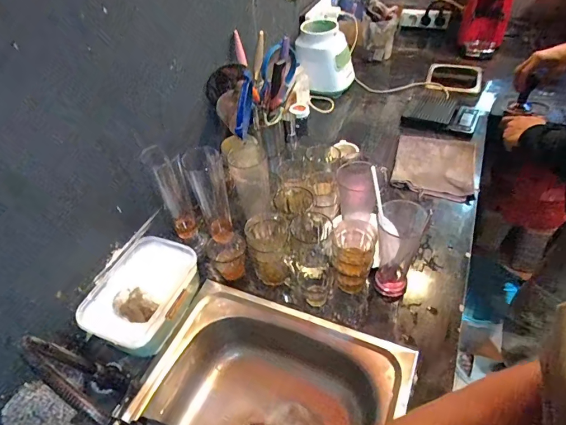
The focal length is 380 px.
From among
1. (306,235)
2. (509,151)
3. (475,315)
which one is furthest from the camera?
(475,315)

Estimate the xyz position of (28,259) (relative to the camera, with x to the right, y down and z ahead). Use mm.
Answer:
(-378, 70, 558)

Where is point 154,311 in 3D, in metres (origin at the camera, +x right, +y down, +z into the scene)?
(-0.215, 0.166, 0.627)

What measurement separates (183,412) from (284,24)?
0.975m

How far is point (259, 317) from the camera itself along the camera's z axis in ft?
2.213

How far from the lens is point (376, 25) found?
1.270 m

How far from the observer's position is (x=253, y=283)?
793 mm

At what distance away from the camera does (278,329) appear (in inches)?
26.83

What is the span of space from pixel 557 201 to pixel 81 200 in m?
1.423

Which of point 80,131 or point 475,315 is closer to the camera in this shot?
point 80,131

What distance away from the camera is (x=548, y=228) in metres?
1.367

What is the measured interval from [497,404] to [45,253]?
0.628m

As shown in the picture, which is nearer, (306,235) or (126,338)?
(126,338)

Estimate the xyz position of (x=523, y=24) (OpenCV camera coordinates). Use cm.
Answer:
(91.3, -71.5, 142.8)

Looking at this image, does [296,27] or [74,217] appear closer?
[74,217]

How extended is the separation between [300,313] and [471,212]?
44.7 cm

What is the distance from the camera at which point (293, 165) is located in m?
0.856

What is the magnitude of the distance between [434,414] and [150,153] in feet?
1.935

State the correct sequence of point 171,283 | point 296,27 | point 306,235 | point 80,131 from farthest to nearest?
1. point 296,27
2. point 306,235
3. point 171,283
4. point 80,131

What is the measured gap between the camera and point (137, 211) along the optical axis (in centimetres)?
71.8

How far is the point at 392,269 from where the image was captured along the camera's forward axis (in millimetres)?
695

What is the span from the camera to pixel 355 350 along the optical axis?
0.622 metres

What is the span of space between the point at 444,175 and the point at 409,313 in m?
0.383
